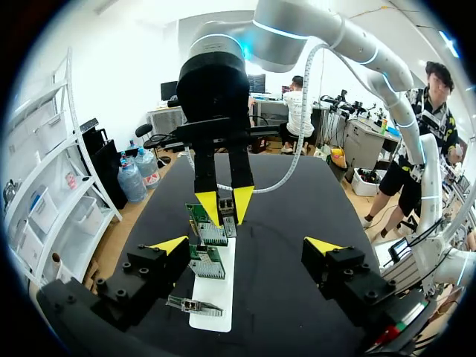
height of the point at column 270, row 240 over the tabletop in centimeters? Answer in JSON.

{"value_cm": 0.0}

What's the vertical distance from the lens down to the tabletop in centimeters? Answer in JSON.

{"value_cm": 33.1}

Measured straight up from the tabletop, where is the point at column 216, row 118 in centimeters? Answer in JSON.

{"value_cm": 28.7}

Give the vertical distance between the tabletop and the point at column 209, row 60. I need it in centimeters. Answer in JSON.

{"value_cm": 34.9}

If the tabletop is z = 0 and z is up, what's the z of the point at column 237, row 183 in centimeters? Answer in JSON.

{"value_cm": 23.5}

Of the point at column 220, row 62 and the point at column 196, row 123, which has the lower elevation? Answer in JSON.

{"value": "point at column 196, row 123"}

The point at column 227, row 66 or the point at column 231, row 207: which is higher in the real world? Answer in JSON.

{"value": "point at column 227, row 66"}

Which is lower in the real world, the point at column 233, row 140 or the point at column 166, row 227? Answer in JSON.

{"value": "point at column 166, row 227"}

